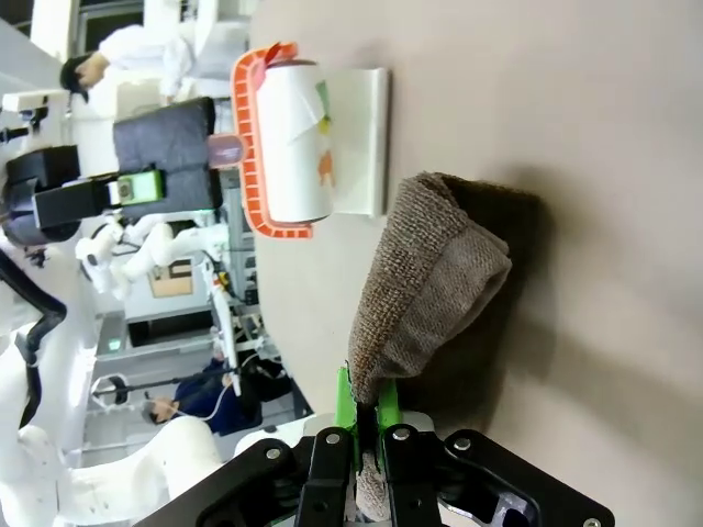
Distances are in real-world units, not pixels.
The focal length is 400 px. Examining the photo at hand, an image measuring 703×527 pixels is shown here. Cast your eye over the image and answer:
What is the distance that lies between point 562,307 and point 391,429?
106 millimetres

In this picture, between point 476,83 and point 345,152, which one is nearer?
point 476,83

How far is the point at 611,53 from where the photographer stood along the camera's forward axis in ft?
0.38

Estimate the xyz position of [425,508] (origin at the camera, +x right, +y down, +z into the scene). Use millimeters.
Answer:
(16, 50, 73)

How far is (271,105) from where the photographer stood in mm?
240

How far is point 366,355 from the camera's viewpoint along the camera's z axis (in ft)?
0.40

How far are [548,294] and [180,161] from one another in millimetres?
259

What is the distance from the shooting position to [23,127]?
27.1 centimetres

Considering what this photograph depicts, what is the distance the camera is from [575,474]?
0.521 ft

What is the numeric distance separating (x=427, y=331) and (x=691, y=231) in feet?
0.33

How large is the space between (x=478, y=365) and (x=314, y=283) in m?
0.28

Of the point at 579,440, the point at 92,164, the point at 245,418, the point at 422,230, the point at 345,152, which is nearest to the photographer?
the point at 422,230

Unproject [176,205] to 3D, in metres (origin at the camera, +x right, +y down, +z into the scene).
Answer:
(-0.135, -0.051, 0.288)

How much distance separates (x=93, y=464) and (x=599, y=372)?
4297mm

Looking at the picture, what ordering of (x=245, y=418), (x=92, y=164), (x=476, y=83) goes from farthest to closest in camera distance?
(x=92, y=164)
(x=245, y=418)
(x=476, y=83)

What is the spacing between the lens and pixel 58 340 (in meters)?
3.44

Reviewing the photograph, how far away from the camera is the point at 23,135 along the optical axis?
27.0 centimetres

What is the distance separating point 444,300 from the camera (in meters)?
0.12

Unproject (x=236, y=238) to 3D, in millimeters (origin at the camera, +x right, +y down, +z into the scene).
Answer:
(-571, -163, 1945)

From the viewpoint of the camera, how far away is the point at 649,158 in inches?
4.44

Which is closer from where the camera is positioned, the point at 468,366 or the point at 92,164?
the point at 468,366

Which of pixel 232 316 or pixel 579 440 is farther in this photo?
pixel 232 316

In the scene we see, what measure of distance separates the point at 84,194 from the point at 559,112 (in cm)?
31.7
